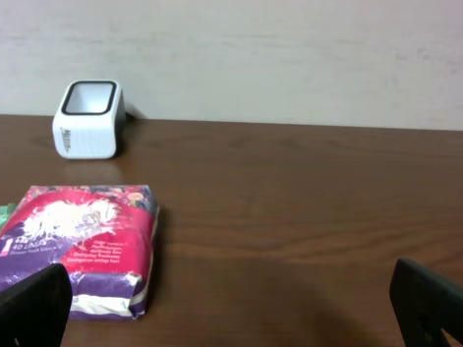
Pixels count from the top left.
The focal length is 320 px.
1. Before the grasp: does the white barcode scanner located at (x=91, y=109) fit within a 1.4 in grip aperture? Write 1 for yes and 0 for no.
0
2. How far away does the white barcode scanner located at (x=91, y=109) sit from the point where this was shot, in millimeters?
approximately 470 mm
